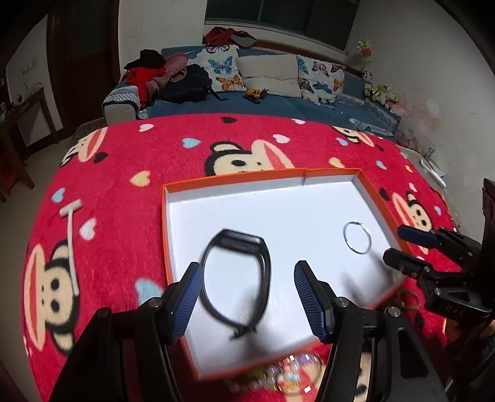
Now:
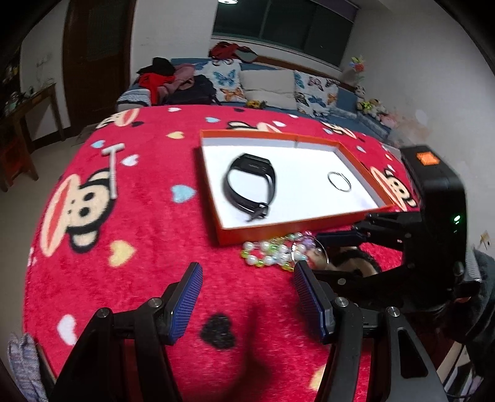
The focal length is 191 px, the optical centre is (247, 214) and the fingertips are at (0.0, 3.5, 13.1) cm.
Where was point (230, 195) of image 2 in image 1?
[206, 305]
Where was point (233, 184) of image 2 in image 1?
[209, 287]
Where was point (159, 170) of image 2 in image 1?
[118, 249]
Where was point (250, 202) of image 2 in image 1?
[231, 322]
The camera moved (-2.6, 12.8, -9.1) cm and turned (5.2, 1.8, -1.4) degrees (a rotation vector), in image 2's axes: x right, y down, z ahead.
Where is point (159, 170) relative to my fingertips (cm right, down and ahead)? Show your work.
In image 1: (118, 249)
Lens distortion: too large to triangulate
Depth ≈ 27.5 cm
Right of the camera ≈ -14.1 cm
Down from the camera ≈ -7.0 cm
Offset = (right, down, depth) - fingertips = (-14.1, -7.0, 27.5) - (0.0, 3.5, 13.1) = (-14.1, -10.5, 14.4) cm
Would the fingertips close on that exact spot? no
